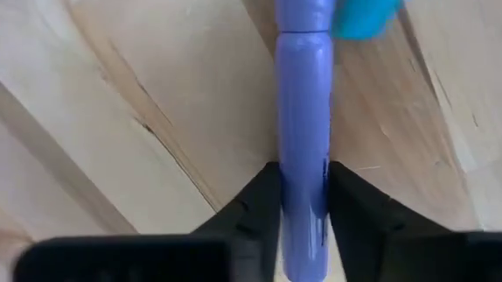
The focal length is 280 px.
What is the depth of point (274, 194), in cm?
7.9
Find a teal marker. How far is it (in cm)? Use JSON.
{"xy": [370, 2], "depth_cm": 7.6}
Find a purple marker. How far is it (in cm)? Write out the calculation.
Location: (302, 98)
Opposite edges: (278, 124), (329, 124)
Apparent size = 329 - 278 = 51 px
Actual size: about 1.5 cm
Distance = focal length * actual size / apparent size = 280 * 1.5 / 51 = 8.2 cm
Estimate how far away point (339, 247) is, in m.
0.086
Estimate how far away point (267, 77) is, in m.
0.089
